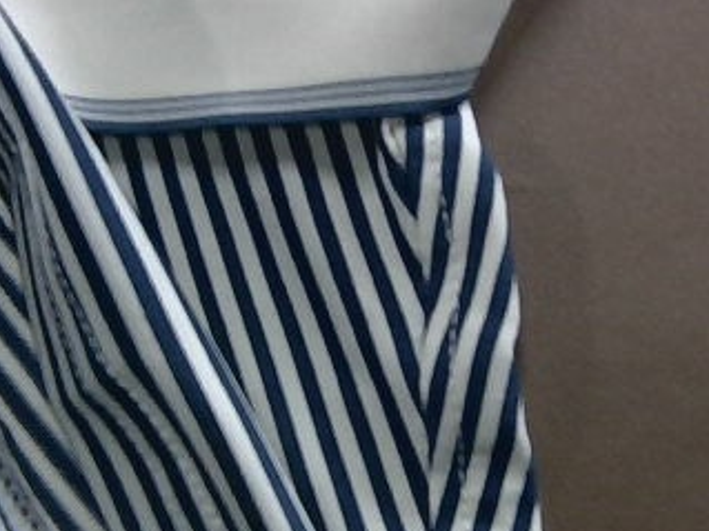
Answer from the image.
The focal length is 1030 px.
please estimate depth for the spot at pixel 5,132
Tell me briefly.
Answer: That's 17.6 centimetres.
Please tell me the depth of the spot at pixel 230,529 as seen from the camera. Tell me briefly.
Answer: Estimated at 16.3 centimetres.
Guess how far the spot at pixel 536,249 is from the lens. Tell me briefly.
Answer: About 17.0 centimetres from the camera.
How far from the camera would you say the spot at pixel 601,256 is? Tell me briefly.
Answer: Roughly 16.7 centimetres from the viewpoint.
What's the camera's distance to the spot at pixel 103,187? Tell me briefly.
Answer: Roughly 16.9 centimetres from the viewpoint.
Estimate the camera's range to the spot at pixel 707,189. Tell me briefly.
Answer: That's 16.6 centimetres.
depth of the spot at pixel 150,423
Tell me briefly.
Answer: About 16.8 centimetres from the camera.
